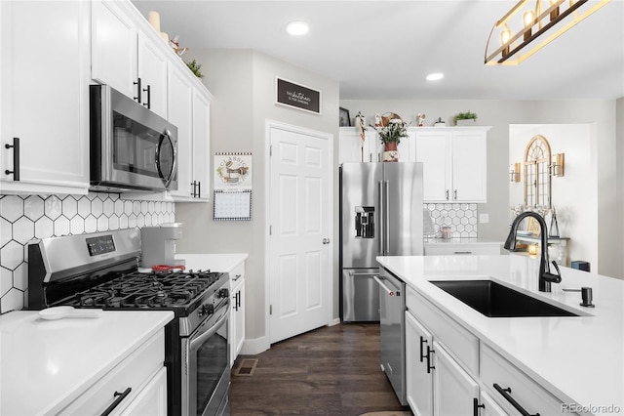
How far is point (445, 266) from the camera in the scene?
94.9 inches

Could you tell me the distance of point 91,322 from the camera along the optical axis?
4.30 ft

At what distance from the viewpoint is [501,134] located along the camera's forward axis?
16.4ft

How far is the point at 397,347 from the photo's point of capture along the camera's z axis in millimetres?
2367

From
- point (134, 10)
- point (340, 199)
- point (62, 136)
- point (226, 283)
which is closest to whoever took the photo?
point (62, 136)

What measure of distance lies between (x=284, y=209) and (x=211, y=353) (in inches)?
76.6

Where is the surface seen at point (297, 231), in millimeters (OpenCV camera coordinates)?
(-141, 238, 3729)

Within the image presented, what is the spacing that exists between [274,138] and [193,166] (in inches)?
35.5

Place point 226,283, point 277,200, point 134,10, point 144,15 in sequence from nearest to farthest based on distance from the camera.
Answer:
point 134,10, point 226,283, point 144,15, point 277,200

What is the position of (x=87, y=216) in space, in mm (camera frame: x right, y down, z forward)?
(-1185, 44, 1972)

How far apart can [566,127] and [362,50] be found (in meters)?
4.46

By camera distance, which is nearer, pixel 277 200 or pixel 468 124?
pixel 277 200

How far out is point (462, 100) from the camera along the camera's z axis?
16.4ft

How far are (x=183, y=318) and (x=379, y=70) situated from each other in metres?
3.34

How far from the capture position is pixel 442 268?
2.34 m

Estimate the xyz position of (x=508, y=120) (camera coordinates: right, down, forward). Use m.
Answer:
(2.64, -1.17, 5.03)

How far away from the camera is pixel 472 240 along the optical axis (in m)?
4.71

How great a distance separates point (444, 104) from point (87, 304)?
187 inches

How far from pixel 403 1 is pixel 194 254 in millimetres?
2556

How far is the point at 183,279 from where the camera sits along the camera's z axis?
198 centimetres

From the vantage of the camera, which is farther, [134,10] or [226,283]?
[226,283]

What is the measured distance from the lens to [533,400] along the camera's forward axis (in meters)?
0.94
